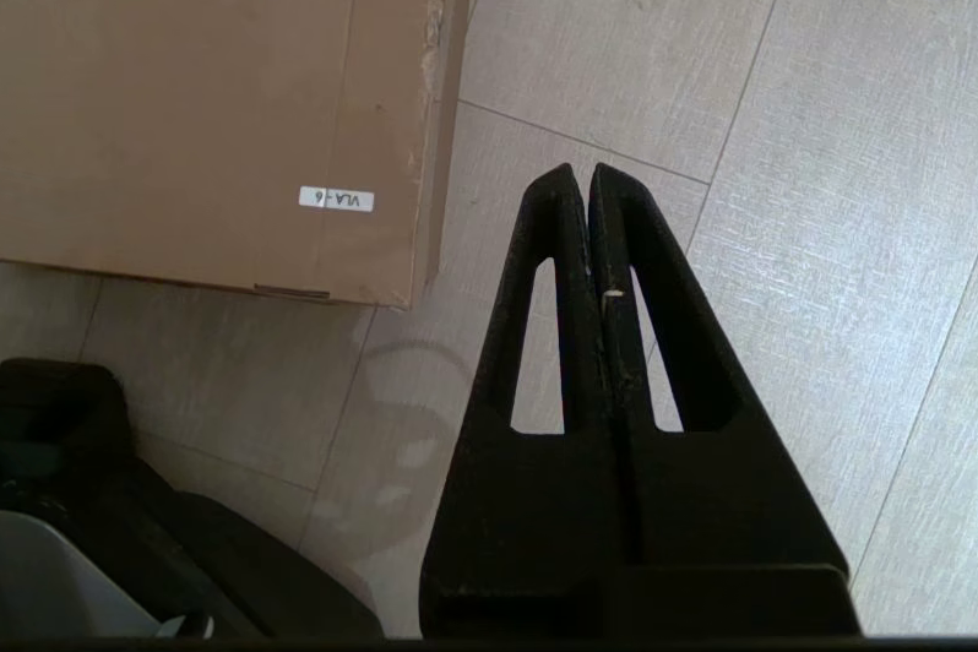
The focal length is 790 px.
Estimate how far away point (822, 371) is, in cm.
64.8
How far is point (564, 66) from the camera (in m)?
0.63
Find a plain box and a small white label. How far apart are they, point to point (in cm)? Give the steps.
Plain box: at (148, 38), depth ≈ 45.4 cm
Small white label: at (316, 197), depth ≈ 45.4 cm
Gap in the image plane ≈ 13.4 cm
Depth gap = 45.4 - 45.4 = 0.0 cm
Total distance = √(gap in the image plane² + depth gap²) = √(13.4² + 0.0²) = 13.4 cm
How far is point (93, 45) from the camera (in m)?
0.45
